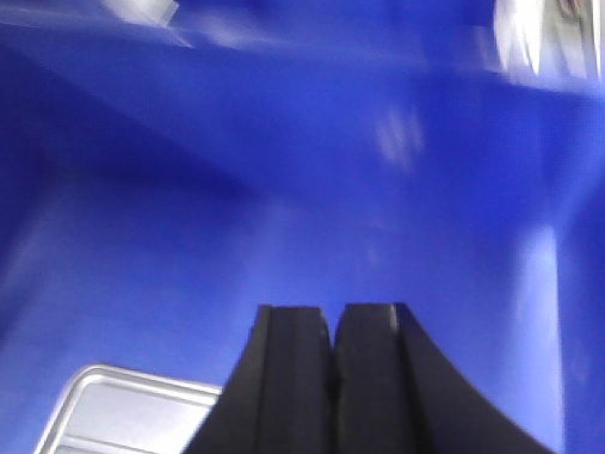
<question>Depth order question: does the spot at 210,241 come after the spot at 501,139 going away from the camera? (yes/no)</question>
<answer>Yes.</answer>
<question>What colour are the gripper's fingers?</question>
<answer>The gripper's fingers are black.</answer>
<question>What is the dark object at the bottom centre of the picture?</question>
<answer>The gripper's fingers</answer>
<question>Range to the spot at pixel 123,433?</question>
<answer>0.415 m.</answer>
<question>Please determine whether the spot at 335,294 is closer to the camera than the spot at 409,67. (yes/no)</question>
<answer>No.</answer>
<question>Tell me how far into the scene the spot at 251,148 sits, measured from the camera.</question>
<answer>0.452 m.</answer>
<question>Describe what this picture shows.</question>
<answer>A dark two-fingered gripper points into a glossy blue space that looks like the inside of a bin, with a pale, rounded-edged object partly in view at the lower left.</answer>
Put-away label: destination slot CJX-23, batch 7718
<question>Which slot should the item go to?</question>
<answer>CJX-23</answer>
